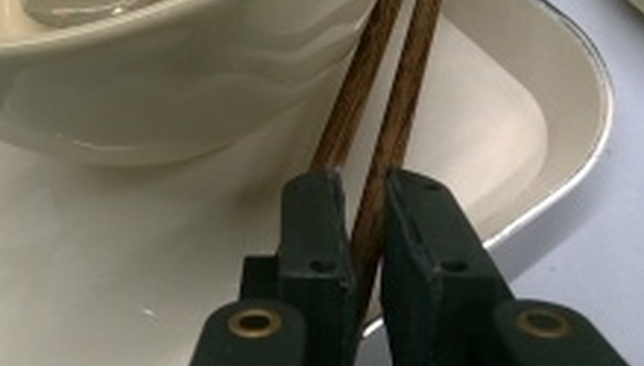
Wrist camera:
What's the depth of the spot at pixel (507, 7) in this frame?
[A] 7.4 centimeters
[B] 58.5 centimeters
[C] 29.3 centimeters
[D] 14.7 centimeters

D

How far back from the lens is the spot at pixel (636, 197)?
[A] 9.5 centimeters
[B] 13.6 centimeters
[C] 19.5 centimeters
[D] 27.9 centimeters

B

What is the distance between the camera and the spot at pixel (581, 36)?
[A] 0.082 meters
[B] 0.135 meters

B

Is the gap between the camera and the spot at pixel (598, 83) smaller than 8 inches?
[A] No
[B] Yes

B

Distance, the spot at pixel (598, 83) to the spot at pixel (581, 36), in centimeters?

1.2 centimeters.

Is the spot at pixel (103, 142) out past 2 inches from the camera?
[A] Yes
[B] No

A

